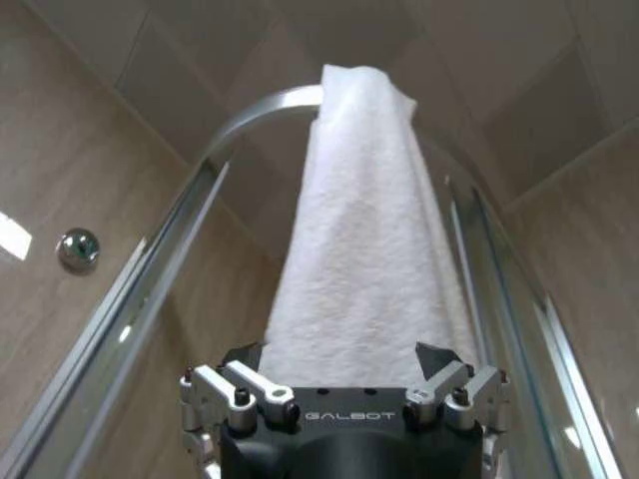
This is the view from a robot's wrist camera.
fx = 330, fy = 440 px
In terms of distance from the camera, does the white towel at (363, 248) exceed pixel (153, 171)?
Answer:
nope
how far away is pixel (520, 195) from the camera in this shot
Answer in inches.
Answer:
~45.4 inches
Which one's further back, pixel (401, 206) or pixel (129, 174)?
Answer:
pixel (129, 174)
Estimate how far from the lens pixel (54, 290) is. Answer in inches.
Answer:
~33.1 inches
